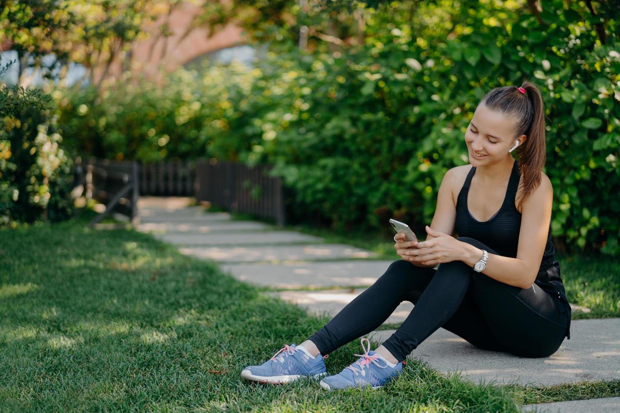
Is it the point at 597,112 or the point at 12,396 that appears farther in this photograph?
the point at 597,112

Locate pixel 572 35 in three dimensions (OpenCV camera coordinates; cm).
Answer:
(196, -127, 486)

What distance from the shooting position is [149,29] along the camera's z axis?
1540cm

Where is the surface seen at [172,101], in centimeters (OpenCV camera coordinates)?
(-292, -222, 1385)

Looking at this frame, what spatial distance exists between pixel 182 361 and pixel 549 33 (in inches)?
144

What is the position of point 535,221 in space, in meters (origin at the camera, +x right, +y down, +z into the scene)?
(0.94, 0.06, 2.71)

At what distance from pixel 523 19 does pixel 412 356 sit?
3187 mm

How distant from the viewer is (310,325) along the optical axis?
337cm

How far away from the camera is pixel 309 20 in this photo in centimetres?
975

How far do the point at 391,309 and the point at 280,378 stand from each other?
0.55 metres

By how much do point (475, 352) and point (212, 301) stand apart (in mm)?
1695

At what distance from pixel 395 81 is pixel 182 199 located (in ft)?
29.7

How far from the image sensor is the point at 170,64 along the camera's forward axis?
1957 centimetres

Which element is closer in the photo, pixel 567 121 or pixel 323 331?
pixel 323 331

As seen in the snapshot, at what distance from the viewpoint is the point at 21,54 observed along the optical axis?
5139 millimetres

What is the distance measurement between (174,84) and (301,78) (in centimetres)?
732

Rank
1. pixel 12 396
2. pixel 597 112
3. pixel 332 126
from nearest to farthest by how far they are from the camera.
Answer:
pixel 12 396 → pixel 597 112 → pixel 332 126

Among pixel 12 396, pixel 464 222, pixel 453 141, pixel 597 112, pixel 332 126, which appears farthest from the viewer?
pixel 332 126

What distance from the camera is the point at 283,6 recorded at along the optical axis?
1174 cm

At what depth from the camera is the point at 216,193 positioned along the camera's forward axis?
11517 millimetres

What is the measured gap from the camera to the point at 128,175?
27.1 feet

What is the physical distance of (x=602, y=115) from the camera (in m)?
4.53

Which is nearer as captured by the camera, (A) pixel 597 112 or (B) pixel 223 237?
(A) pixel 597 112
